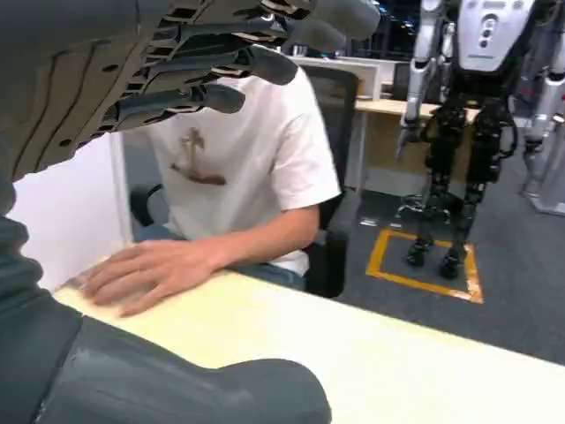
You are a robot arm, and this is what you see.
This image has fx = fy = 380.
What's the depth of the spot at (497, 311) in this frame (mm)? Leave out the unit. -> 1717
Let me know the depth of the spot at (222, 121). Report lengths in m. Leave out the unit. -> 0.732
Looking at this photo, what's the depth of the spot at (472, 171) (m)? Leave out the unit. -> 1.879
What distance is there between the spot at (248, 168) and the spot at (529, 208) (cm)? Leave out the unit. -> 285.3
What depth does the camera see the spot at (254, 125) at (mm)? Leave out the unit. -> 712
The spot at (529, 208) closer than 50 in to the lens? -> no
